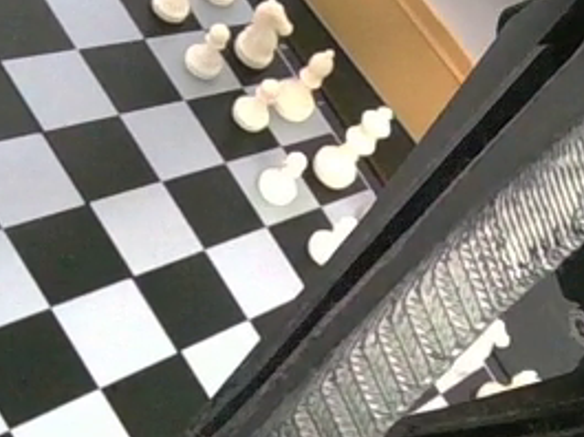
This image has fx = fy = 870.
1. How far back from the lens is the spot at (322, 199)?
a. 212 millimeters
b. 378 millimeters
b
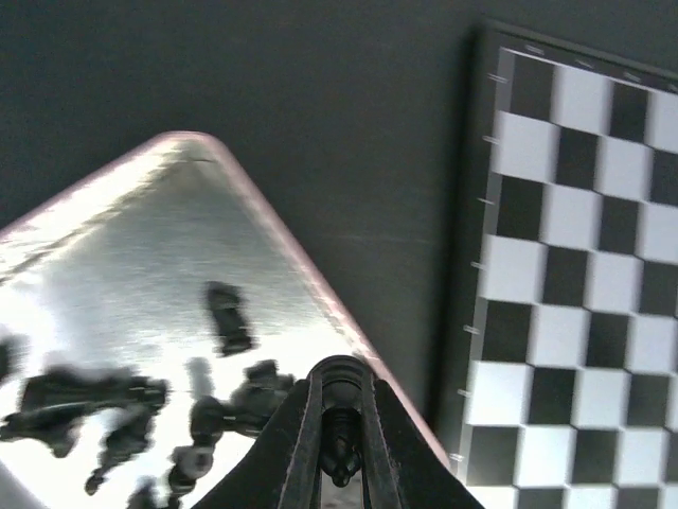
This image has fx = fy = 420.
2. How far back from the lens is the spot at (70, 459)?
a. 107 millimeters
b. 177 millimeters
b
